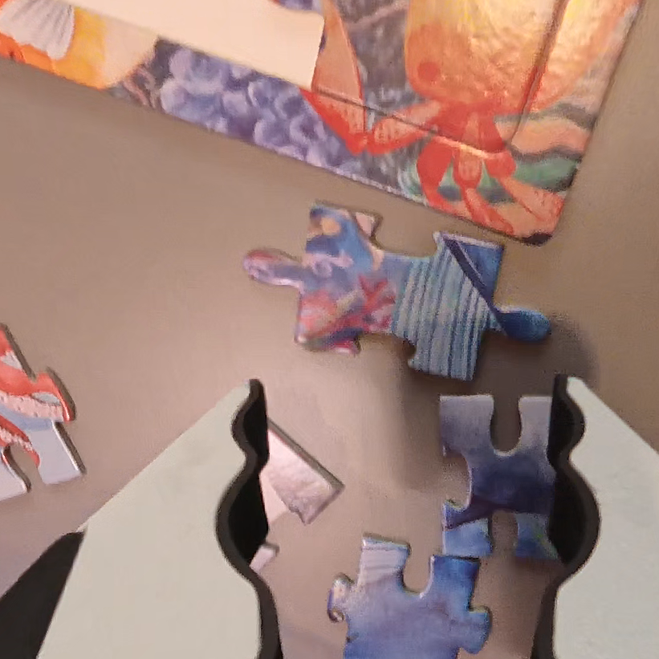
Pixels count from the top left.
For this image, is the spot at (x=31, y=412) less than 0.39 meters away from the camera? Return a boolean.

True

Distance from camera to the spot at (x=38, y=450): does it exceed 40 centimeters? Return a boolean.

False

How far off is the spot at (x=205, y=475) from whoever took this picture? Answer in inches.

4.0 inches

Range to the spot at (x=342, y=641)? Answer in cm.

18.6 centimeters

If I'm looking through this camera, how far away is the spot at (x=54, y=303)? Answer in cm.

18.9 centimeters

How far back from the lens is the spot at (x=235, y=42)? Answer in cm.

16.3 centimeters

